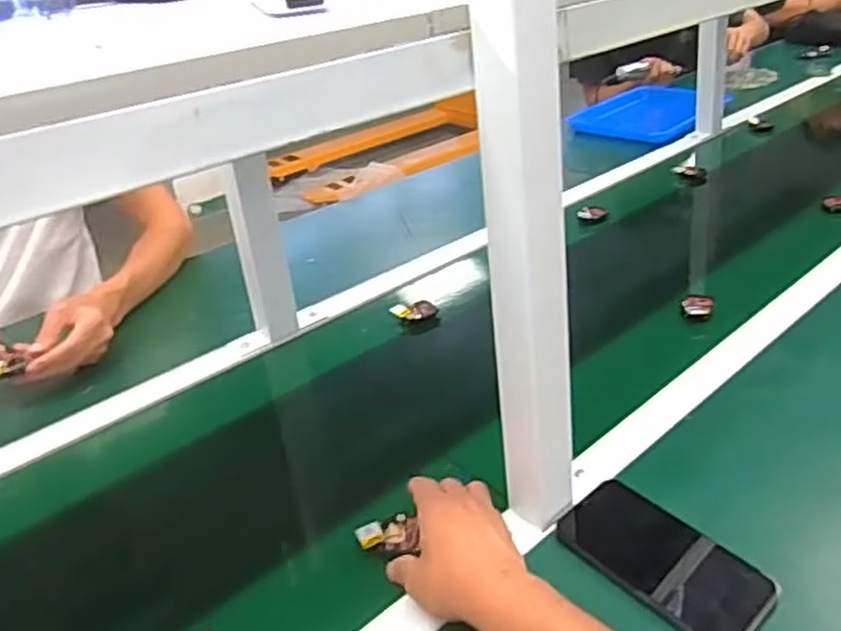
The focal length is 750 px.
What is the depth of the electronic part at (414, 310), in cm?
93.8
